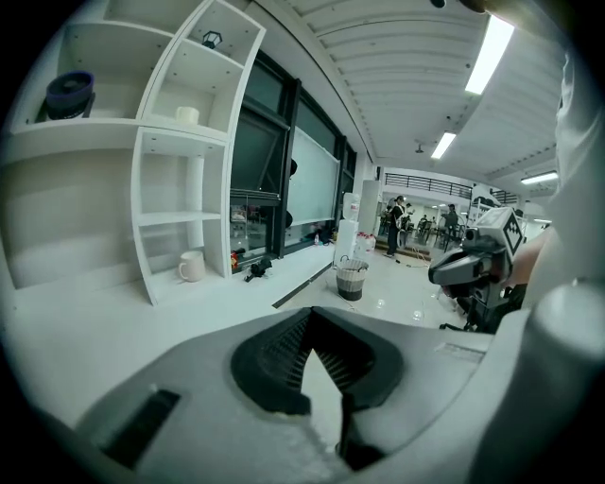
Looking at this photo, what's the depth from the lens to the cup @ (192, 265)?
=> 42.2 cm
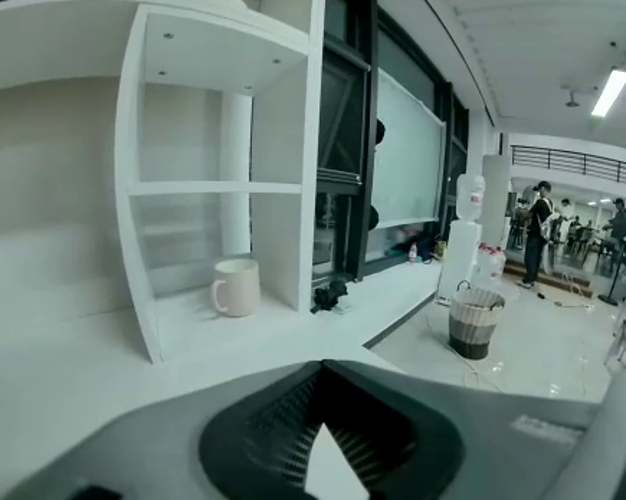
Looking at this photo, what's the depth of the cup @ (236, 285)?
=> 37.0 cm
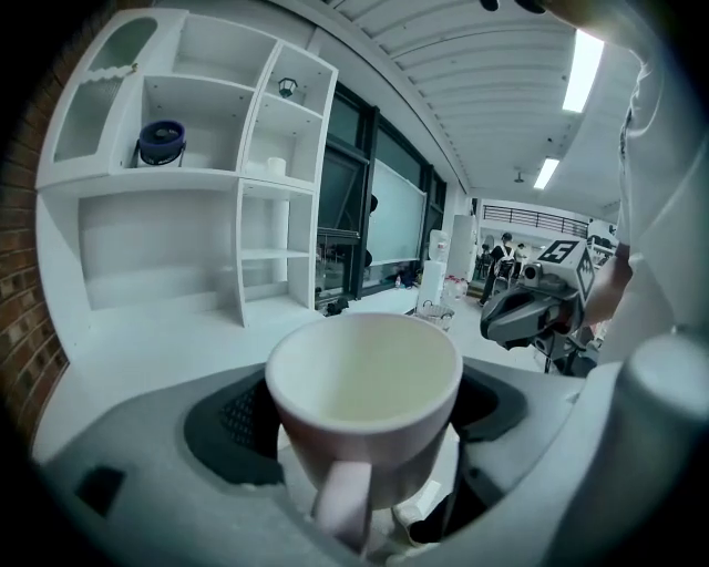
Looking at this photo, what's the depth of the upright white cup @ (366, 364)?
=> 9.4 cm
